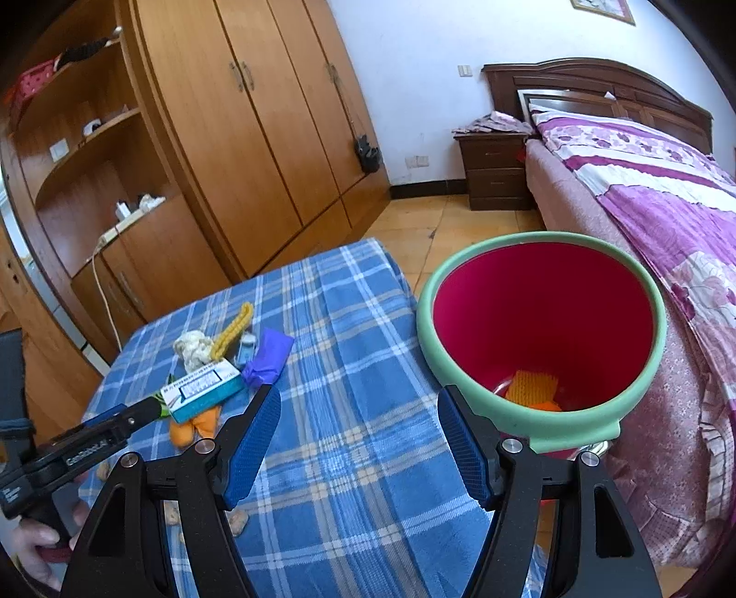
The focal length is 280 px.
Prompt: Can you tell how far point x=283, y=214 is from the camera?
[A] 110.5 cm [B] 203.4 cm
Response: [A]

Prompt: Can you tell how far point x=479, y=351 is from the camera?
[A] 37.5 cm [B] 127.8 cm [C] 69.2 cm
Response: [A]

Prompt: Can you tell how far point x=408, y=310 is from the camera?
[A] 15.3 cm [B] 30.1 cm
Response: [B]

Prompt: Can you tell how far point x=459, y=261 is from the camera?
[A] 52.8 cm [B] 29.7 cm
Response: [B]

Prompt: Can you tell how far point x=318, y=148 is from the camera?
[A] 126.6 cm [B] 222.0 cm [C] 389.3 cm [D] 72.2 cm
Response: [A]

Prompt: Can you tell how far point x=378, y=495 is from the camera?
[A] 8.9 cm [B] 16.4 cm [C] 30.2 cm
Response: [B]

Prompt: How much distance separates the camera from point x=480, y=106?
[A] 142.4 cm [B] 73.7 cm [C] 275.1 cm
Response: [A]

